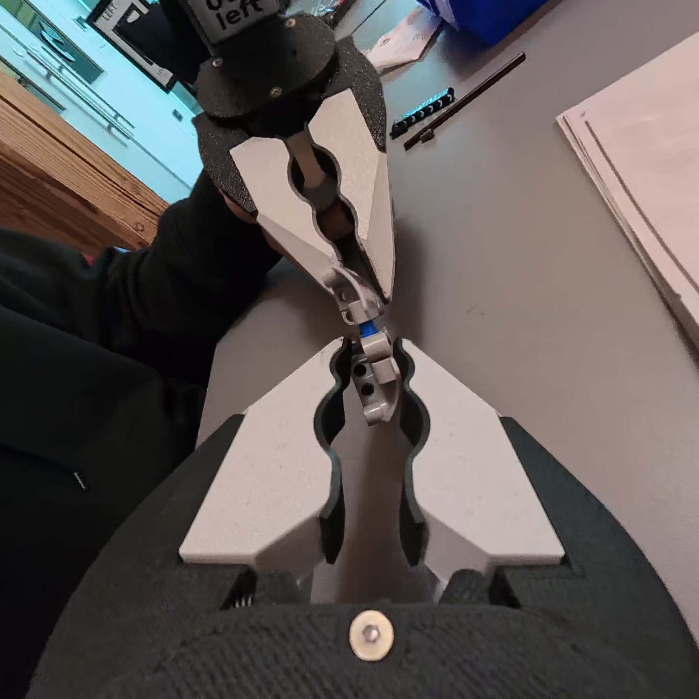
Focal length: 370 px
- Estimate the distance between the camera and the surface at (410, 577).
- 0.135m
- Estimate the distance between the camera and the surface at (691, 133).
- 0.152m
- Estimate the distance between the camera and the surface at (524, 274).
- 0.172m
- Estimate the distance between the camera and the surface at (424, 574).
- 0.133m
